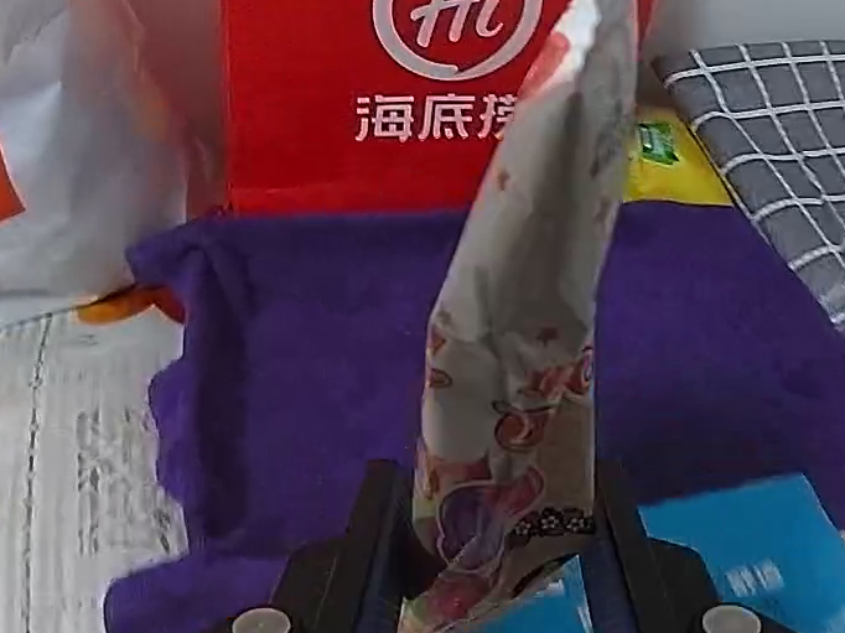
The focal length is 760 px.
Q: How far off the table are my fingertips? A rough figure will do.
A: 167 millimetres.
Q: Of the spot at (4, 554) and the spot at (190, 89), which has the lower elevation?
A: The spot at (4, 554).
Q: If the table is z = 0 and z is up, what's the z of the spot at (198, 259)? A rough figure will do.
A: 34 millimetres.
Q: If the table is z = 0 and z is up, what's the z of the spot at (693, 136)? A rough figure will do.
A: 55 millimetres.
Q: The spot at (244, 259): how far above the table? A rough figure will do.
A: 23 millimetres.
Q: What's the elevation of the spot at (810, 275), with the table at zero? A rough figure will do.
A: 34 millimetres.
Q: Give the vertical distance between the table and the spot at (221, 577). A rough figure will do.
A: 36 millimetres.
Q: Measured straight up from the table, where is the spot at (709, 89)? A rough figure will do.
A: 81 millimetres.
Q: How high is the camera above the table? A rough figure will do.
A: 277 millimetres.
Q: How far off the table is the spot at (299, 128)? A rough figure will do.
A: 83 millimetres.
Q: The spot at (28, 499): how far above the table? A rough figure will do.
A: 0 millimetres.
